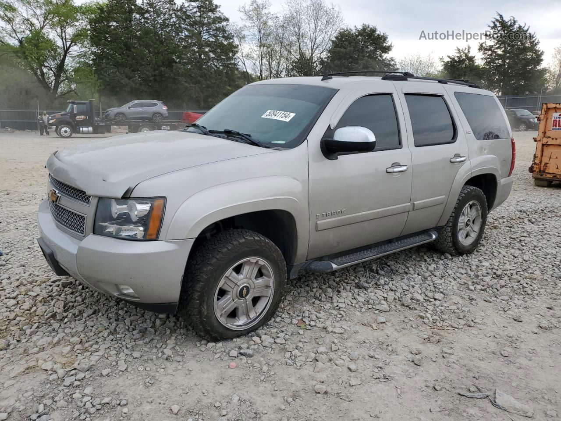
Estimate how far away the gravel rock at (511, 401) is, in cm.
283.0
